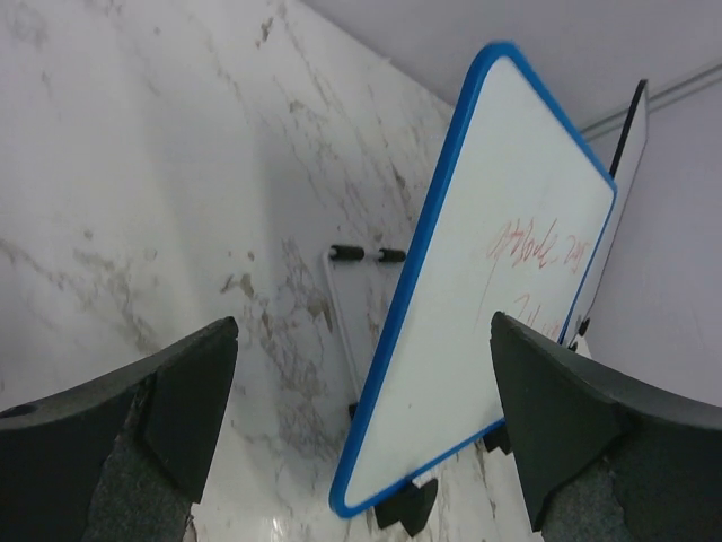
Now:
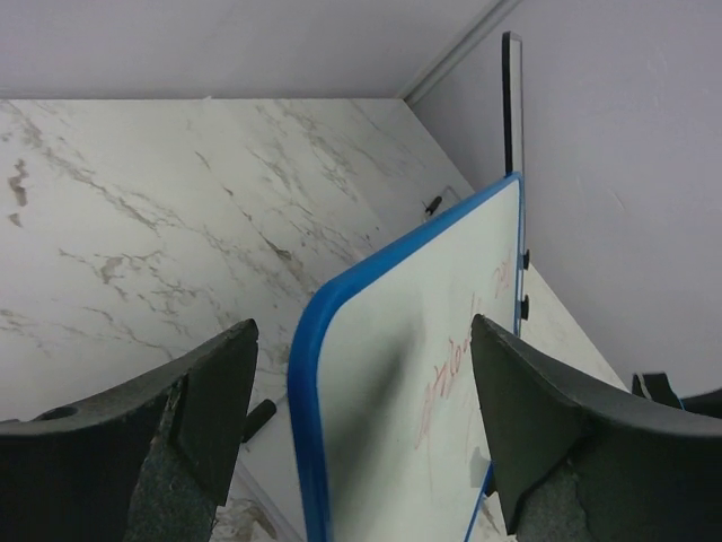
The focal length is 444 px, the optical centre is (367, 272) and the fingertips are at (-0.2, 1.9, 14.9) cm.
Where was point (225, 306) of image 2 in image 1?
[352, 179]
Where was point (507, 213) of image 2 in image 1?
[595, 198]
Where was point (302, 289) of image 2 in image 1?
[404, 211]
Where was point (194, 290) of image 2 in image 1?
[337, 156]
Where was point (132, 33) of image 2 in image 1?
out of view
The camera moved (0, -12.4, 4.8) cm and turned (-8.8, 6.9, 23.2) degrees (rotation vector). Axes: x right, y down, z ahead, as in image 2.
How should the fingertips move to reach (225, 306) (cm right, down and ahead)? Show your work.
In image 1: (352, 179)
Lens distortion: small
Without the rotation = (352, 179) rotated by (8.8, -6.9, -23.2) degrees = (245, 130)
Parallax in y = 130 - 306 = -176 px
Pixels from centre = 130 - 272 = -142 px
Depth = (focal length · move down - pixels from centre · move ahead) / parallax = (444 · (-12.4) - (-142) · 4.8) / (-176) = (-5505.6 - (-681.6)) / (-176) = -4824 / (-176) = 27.4 cm
Right of the camera = (x - centre x) · depth / focal length = (225 - 367) · 27.4 / 444 = -8.8 cm
Down from the camera = (y - centre y) · depth / focal length = (306 - 272) · 27.4 / 444 = 2.1 cm
From the fingertips = (right, down, depth) - fingertips = (-8.8, 2.1, 27.4) - (-0.2, 1.9, 14.9) = (-8.6, 0.2, 12.5) cm
Between the fingers? no
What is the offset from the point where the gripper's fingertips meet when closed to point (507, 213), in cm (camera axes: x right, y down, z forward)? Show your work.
In image 1: (595, 198)
Lens distortion: small
Without the rotation = (595, 198) rotated by (8.8, -6.9, -23.2) degrees = (482, 58)
Parallax in y = 58 - 213 = -155 px
Pixels from centre = 58 - 272 = -214 px
Depth = (focal length · move down - pixels from centre · move ahead) / parallax = (444 · (-12.4) - (-214) · 4.8) / (-155) = (-5505.6 - (-1027.2)) / (-155) = -4478.4 / (-155) = 28.9 cm
Right of the camera = (x - centre x) · depth / focal length = (507 - 367) · 28.9 / 444 = 9.1 cm
Down from the camera = (y - centre y) · depth / focal length = (213 - 272) · 28.9 / 444 = -3.8 cm
From the fingertips = (right, down, depth) - fingertips = (9.1, -3.8, 28.9) - (-0.2, 1.9, 14.9) = (9.3, -5.7, 14.0) cm
Between the fingers? no
